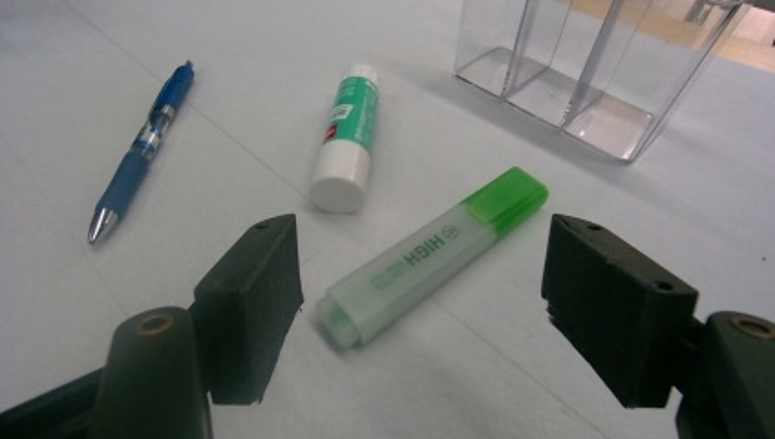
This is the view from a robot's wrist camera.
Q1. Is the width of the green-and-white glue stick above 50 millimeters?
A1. no

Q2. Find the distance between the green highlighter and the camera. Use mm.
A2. 164 millimeters

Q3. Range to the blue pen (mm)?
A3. 211 millimeters

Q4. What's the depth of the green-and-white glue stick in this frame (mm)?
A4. 192 millimeters

